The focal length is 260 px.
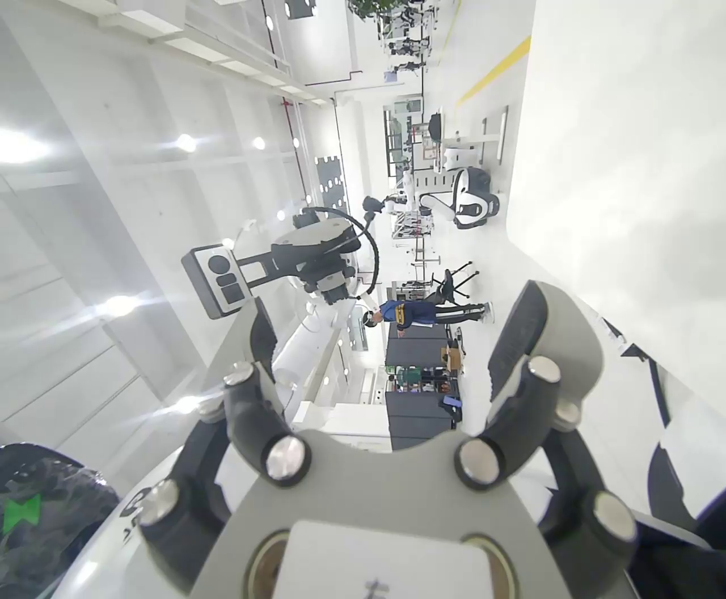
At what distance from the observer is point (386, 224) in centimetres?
654.7

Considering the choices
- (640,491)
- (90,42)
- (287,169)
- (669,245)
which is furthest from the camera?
(287,169)

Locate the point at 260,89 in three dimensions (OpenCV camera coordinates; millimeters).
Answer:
(-2775, -4229, 5617)

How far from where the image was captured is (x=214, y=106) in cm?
476.2

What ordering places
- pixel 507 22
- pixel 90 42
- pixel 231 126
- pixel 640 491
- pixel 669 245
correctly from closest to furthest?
1. pixel 669 245
2. pixel 640 491
3. pixel 507 22
4. pixel 90 42
5. pixel 231 126

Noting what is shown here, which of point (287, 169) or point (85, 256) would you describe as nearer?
point (85, 256)

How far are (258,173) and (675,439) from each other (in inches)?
270.84

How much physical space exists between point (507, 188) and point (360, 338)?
5496 mm

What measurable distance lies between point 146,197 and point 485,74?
16.311 ft

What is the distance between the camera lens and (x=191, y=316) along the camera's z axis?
446.1 cm

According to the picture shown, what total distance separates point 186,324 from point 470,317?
4.690 m

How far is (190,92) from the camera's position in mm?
4352

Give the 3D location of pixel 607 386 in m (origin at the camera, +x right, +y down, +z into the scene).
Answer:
(1.066, 0.509, 1.212)

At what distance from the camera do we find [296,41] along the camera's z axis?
5634 mm

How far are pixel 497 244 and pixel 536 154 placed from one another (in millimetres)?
2331

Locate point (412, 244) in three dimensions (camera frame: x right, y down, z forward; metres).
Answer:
(0.689, -0.885, 6.335)

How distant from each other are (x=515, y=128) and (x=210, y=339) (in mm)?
5599

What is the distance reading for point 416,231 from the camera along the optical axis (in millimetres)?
6053

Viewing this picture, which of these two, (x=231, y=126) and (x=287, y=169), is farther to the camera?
(x=287, y=169)

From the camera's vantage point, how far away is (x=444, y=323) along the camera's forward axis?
2.895m

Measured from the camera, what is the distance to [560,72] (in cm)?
38.4

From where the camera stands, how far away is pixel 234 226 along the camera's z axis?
525.8 centimetres

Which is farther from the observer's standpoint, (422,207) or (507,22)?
(422,207)
